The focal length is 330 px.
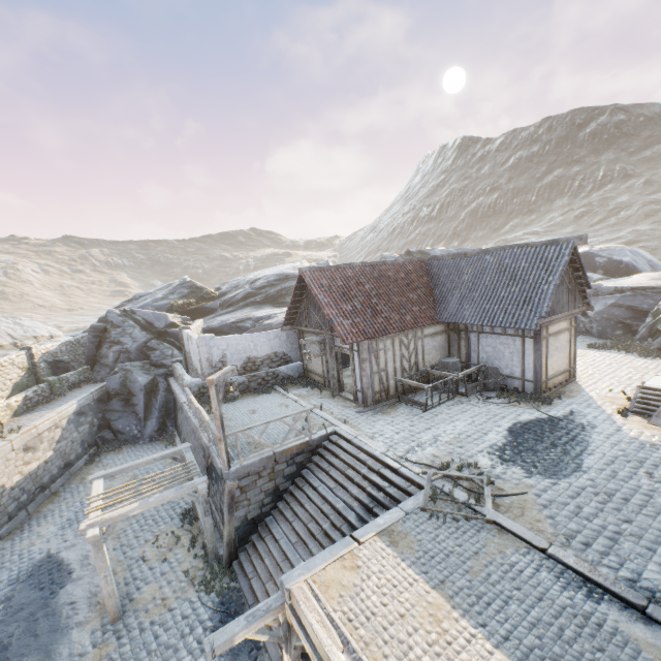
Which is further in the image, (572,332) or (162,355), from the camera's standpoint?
(162,355)

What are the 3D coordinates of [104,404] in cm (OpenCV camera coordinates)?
(-1405, 460, 2058)

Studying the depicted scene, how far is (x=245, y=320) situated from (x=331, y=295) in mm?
13521

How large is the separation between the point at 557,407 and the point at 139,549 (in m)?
15.9

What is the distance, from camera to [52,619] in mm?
9531

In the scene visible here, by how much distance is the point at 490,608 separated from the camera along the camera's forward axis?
546 centimetres

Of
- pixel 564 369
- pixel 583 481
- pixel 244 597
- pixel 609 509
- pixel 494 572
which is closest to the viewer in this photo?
pixel 494 572

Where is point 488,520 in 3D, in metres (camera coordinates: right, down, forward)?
(3.37, 4.06, 7.08)

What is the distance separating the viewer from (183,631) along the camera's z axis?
8.80m

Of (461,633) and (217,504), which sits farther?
(217,504)

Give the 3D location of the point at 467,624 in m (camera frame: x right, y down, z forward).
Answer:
(2.18, 4.68, 5.27)

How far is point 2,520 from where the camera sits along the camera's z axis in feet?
43.4

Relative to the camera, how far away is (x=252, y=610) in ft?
20.0

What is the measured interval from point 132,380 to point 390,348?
55.3ft

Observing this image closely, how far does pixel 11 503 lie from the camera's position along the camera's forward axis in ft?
45.1

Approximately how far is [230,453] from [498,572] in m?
8.22

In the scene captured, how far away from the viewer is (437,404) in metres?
13.2

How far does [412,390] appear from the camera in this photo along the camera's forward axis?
15.0 m

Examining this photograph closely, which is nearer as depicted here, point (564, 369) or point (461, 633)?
point (461, 633)

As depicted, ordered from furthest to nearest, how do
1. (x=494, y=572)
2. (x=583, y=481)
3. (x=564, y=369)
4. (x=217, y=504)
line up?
(x=564, y=369)
(x=217, y=504)
(x=583, y=481)
(x=494, y=572)

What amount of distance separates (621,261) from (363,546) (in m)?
33.4

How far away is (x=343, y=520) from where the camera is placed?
9438 millimetres

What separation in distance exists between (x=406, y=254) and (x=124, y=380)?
28.0m
